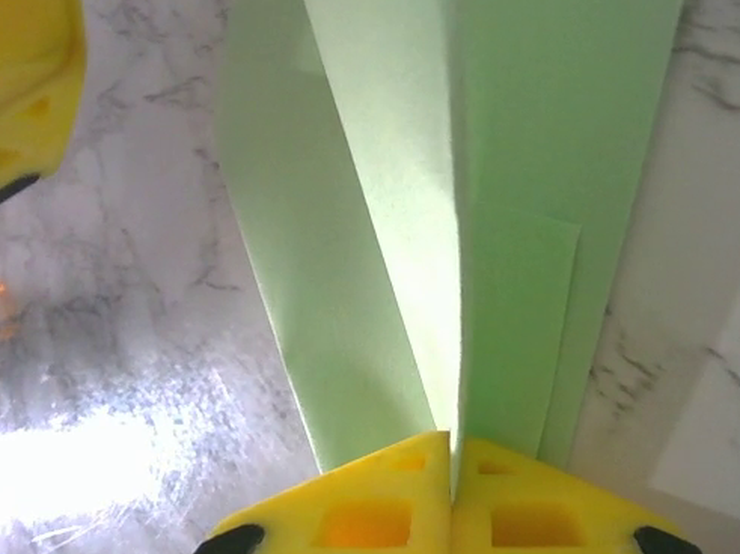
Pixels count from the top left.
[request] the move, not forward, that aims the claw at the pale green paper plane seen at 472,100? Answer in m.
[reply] right by 0.003m, up by 0.052m
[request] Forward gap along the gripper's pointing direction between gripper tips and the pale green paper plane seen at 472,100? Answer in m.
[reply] 0.024m
